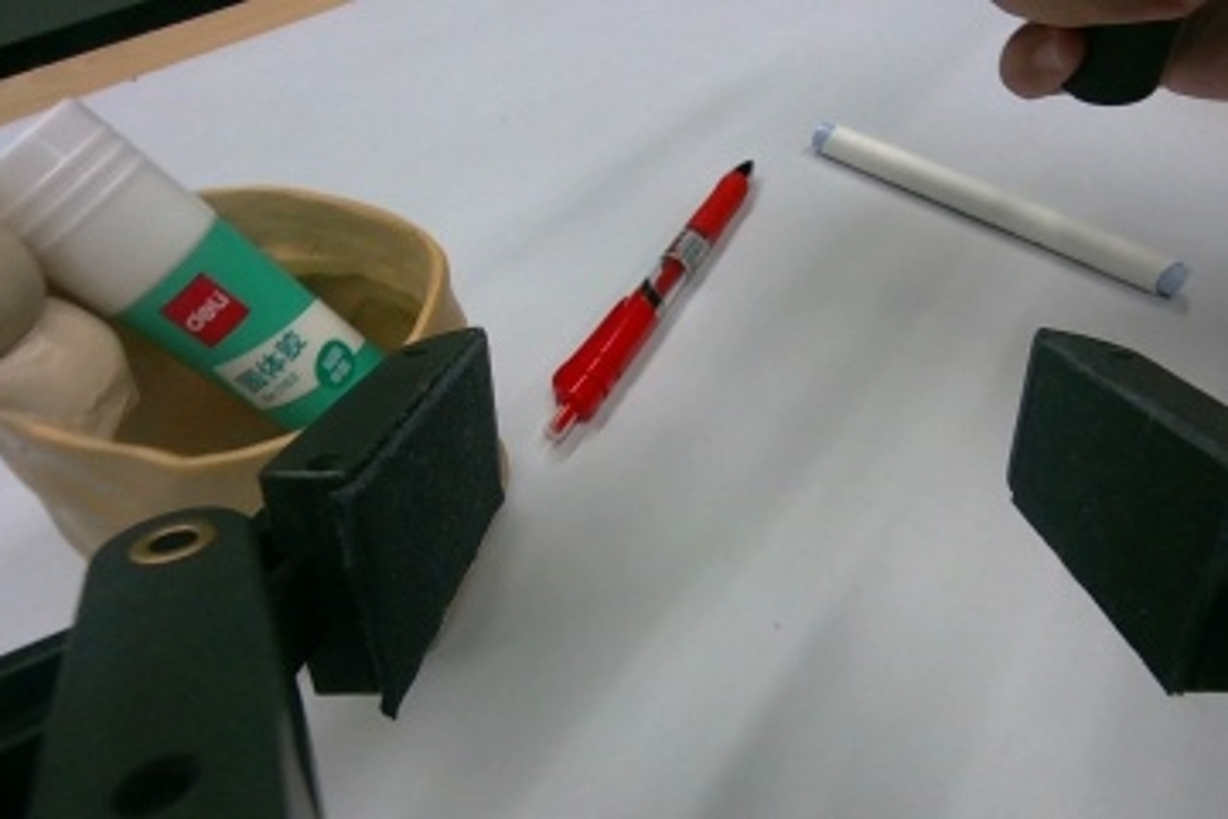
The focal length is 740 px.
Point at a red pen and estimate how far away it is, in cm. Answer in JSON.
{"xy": [646, 305], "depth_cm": 22.8}
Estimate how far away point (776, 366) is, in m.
0.23
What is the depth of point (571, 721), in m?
0.15
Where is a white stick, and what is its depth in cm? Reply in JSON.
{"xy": [997, 206], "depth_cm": 26.8}
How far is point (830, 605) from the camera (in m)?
0.17
